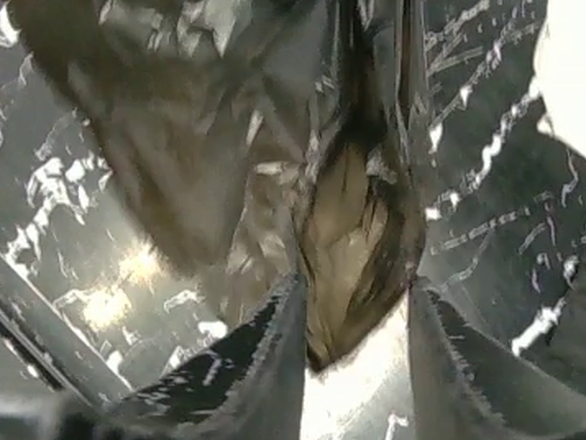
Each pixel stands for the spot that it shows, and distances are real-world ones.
point-to-point distance point 508,187–point 563,278: 70 mm
point 325,419 depth from viewpoint: 450 mm
closer to viewer point 508,187 vs point 92,197: point 508,187
sensor-to-point 460,243 distance: 428 mm
